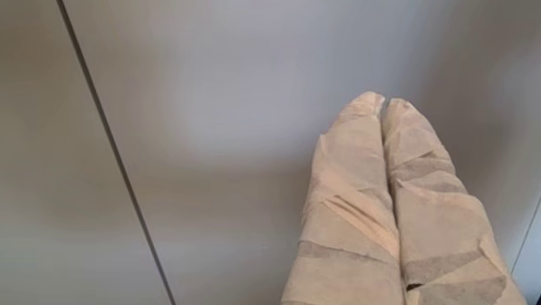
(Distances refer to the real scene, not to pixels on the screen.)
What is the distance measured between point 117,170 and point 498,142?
377 millimetres

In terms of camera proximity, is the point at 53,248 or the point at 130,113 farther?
the point at 53,248

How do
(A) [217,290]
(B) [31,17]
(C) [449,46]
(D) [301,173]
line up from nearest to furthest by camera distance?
(B) [31,17], (C) [449,46], (D) [301,173], (A) [217,290]

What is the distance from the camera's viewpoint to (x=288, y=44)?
0.470 m

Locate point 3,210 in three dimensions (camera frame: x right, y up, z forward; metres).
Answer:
(-0.237, -0.051, 0.553)

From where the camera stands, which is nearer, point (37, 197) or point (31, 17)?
point (31, 17)

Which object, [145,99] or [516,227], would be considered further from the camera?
[516,227]

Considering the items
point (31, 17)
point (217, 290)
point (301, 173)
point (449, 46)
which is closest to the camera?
point (31, 17)

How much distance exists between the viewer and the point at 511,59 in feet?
1.695

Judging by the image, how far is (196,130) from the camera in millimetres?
520

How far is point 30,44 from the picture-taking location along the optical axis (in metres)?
0.436

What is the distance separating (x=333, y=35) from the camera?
1.544 ft

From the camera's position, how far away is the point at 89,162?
52.8 centimetres

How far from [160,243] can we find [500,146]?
0.369 meters

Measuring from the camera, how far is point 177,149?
1.749 ft

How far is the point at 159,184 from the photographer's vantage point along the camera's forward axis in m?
0.563

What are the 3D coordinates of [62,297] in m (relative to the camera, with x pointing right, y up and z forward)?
(-0.227, -0.158, 0.671)

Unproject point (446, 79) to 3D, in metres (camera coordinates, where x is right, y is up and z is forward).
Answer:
(0.157, 0.066, 0.522)

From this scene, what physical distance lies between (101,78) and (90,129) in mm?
54

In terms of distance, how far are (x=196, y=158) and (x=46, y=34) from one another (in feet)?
0.558

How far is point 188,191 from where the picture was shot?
578mm

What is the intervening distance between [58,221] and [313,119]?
0.260 metres

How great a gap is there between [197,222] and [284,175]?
0.105 meters
